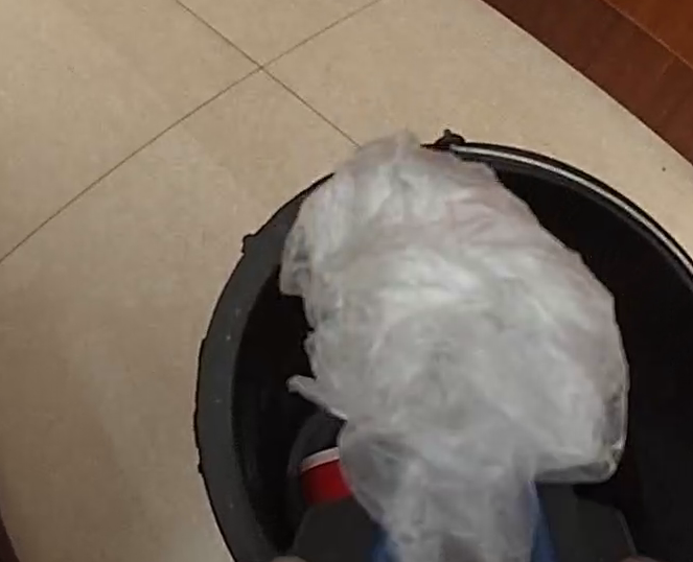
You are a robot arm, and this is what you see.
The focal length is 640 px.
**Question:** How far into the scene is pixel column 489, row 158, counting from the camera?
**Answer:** roughly 28 cm

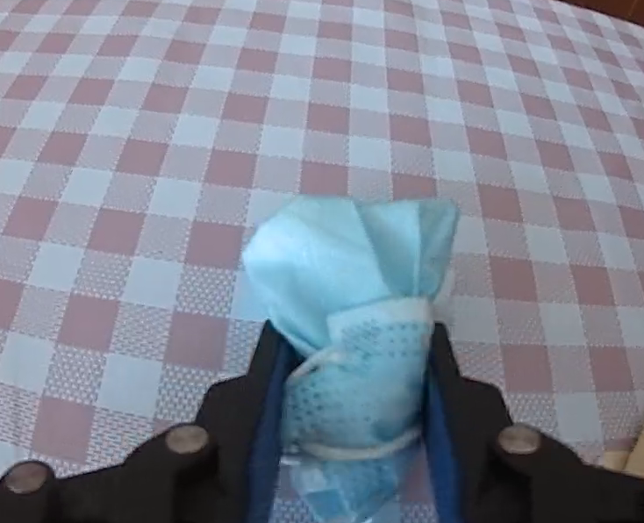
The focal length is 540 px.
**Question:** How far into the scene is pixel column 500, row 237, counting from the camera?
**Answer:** roughly 16 cm

